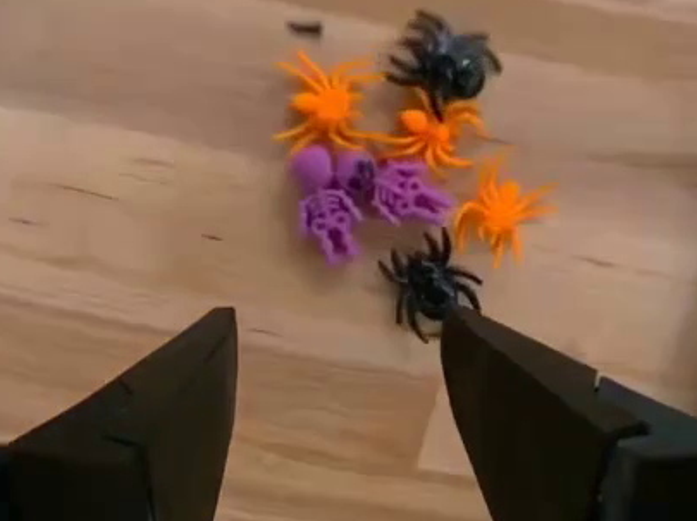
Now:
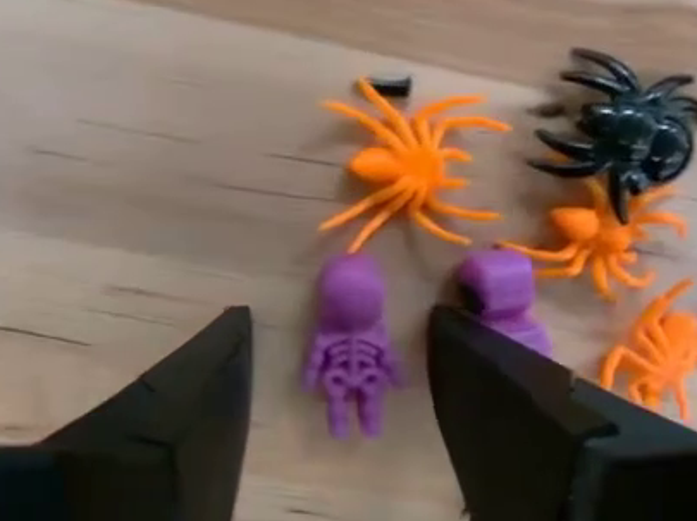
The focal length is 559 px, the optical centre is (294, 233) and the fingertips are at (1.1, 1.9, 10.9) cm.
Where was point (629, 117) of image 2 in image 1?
[445, 56]
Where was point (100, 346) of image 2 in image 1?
[128, 201]
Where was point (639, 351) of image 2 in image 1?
[483, 205]
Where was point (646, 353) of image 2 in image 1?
[487, 206]
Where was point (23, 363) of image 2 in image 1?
[77, 213]
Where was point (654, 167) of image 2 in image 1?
[461, 88]
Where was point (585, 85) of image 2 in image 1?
[422, 32]
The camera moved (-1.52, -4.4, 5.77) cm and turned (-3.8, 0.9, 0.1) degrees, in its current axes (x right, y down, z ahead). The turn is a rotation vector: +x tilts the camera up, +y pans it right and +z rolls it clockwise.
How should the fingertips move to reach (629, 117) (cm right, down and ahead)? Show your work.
Match in image 1: (445, 56)
Lens distortion: small
With the camera's turn undone = (445, 56) rotated by (3.8, -0.9, -0.1) degrees = (439, 15)
Parallax in x = 439 - 629 = -190 px
Pixels from centre = 439 - 294 = 145 px
Depth = (focal length * move right - pixels from centre * move ahead) / parallax = (559 * (-1.52) - 145 * 5.77) / (-190) = (-849.68 - 836.65) / (-190) = -1686.33 / (-190) = 8.9 cm
Right of the camera = (x - centre x) * depth / focal length = (629 - 294) * 8.9 / 559 = 5.3 cm
Down from the camera = (y - centre y) * depth / focal length = (117 - 233) * 8.9 / 559 = -1.8 cm
From the fingertips = (right, down, depth) - fingertips = (5.3, -1.8, 8.9) - (1.1, 1.9, 10.9) = (4.2, -3.7, -2.0) cm
Between the fingers? no
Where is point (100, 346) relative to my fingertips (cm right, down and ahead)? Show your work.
Match in image 1: (128, 201)
Lens distortion: small
With the camera's turn undone = (128, 201) rotated by (3.8, -0.9, -0.1) degrees = (117, 164)
Parallax in y = 164 - 346 = -182 px
Pixels from centre = 164 - 233 = -69 px
Depth = (focal length * move down - pixels from centre * move ahead) / parallax = (559 * (-4.4) - (-69) * 5.77) / (-182) = (-2459.6 - (-398.13)) / (-182) = -2061.47 / (-182) = 11.3 cm
Right of the camera = (x - centre x) * depth / focal length = (100 - 294) * 11.3 / 559 = -3.9 cm
Down from the camera = (y - centre y) * depth / focal length = (346 - 233) * 11.3 / 559 = 2.3 cm
From the fingertips = (right, down, depth) - fingertips = (-3.9, 2.3, 11.3) - (1.1, 1.9, 10.9) = (-5.0, 0.4, 0.4) cm
Between the fingers? maybe
